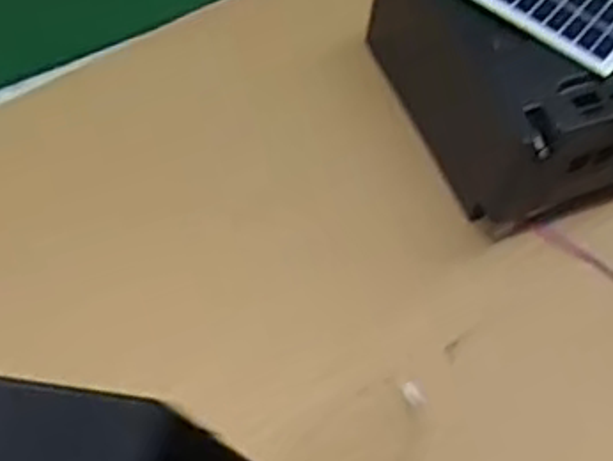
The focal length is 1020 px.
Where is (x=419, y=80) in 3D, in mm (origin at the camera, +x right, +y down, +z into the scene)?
(55, -73, 500)

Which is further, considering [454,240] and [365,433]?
[454,240]

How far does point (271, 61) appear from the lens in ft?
1.663

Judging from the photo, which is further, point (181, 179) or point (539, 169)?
point (181, 179)

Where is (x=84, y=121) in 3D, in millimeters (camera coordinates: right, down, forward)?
(-105, -52, 506)

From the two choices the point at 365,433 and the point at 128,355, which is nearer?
the point at 365,433

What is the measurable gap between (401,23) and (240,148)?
98 millimetres

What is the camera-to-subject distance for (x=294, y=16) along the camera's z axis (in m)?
0.511

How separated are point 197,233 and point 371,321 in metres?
0.095

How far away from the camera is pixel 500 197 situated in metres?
0.450

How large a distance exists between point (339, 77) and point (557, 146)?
128 mm

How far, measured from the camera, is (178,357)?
18.12 inches

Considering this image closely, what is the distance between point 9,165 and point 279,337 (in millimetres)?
151

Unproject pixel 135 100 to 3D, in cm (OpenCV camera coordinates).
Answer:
(-8.2, -6.3, 51.0)

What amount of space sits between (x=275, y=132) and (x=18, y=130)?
0.120 meters

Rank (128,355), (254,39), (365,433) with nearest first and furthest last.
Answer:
(365,433), (128,355), (254,39)

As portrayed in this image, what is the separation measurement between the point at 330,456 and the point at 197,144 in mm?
171

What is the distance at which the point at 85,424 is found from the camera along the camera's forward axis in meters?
0.243

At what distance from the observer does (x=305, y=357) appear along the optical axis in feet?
1.473

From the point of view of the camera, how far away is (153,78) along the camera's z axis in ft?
1.680

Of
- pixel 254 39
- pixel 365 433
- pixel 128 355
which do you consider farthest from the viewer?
pixel 254 39

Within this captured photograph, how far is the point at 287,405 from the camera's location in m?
0.436

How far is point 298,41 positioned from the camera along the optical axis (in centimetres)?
50.9
